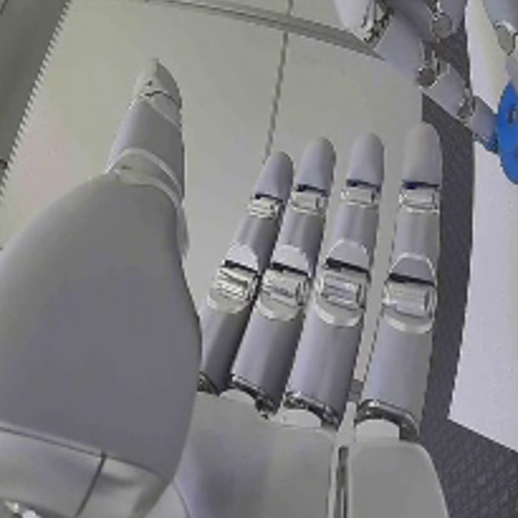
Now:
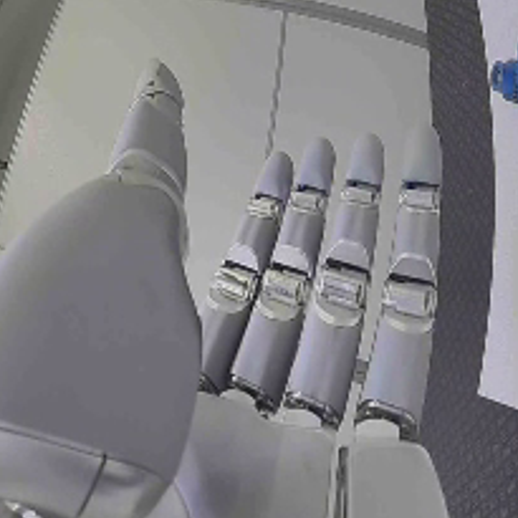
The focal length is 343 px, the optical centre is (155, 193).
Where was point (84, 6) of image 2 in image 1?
[89, 13]
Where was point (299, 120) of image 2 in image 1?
[295, 138]
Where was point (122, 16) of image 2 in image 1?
[126, 25]
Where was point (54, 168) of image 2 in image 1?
[53, 170]
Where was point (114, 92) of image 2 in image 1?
[116, 100]
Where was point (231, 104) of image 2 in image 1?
[229, 119]
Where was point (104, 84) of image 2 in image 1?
[106, 91]
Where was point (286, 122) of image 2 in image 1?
[283, 140]
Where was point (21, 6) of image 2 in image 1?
[26, 7]
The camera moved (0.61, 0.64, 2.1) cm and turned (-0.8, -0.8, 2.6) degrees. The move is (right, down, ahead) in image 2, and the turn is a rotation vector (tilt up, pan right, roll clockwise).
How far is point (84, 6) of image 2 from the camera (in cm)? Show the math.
Same point in image 1: (89, 13)
Lens distortion: too large to triangulate
Estimated depth ≈ 119.3 cm
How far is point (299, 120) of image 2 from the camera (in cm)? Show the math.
Same point in image 1: (295, 138)
Lens distortion: too large to triangulate
Estimated depth ≈ 90.5 cm
